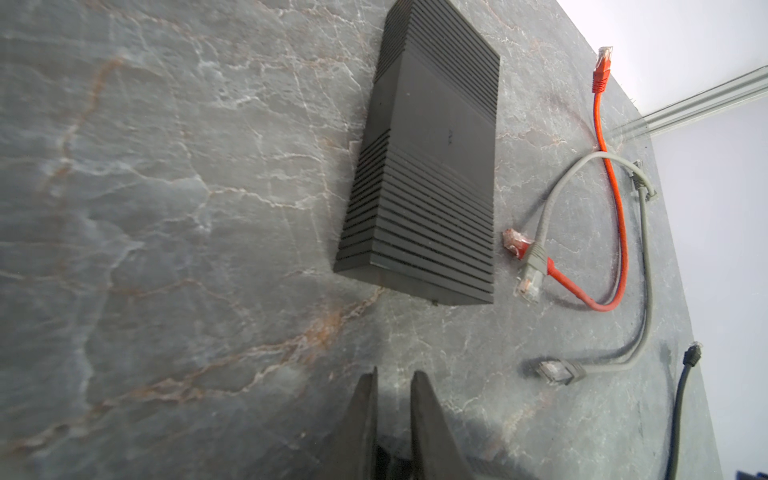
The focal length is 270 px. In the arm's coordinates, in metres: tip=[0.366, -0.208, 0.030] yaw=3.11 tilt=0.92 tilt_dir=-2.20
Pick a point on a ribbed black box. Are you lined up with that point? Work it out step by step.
Ribbed black box: pixel (417, 235)
Going straight down, the gripper lands at: (361, 382)
Offset right in the image: about 0.005 m
Offset up in the image: about 0.051 m
Image right, in the arm's axes = (cos(yaw), sin(yaw)) = (cos(3.11), sin(3.11)) = (-1.000, 0.032)
Image up, in the arm's axes = (-sin(yaw), cos(yaw)) = (-0.032, -1.000)
Move = offset right * image right + offset up * image up = 0.005 * (-1.000, 0.032) + 0.051 * (-0.032, -1.000) = (-0.007, -0.051) m
Target = tip + move = (0.366, -0.208) + (-0.007, -0.051) = (0.359, -0.259) m
Distance to move = sqrt((-0.007)^2 + (-0.051)^2) = 0.051 m
Lined up (within 0.02 m)? 0.051 >= 0.02, so no
